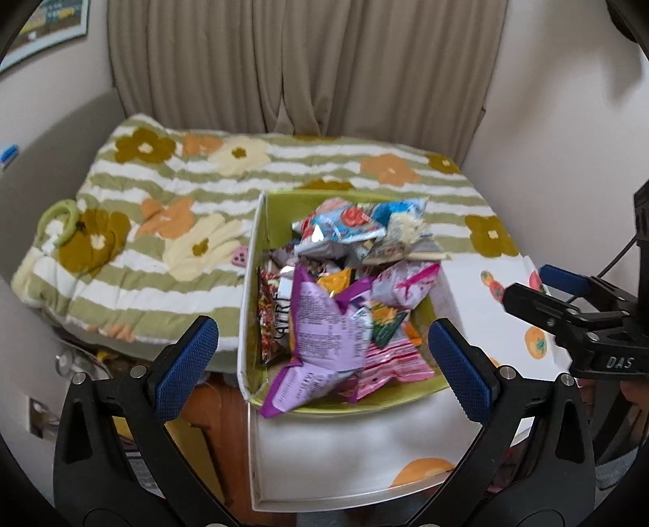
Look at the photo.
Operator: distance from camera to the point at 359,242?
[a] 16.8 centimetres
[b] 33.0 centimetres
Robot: b
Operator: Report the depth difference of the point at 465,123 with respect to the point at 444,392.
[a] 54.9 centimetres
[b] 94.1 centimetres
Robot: b
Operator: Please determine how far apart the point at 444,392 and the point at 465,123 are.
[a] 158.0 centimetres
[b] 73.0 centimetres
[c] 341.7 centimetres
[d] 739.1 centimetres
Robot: a
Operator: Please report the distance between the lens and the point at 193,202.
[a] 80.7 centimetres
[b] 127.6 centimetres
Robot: a
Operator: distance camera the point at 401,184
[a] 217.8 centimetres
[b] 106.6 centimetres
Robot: b
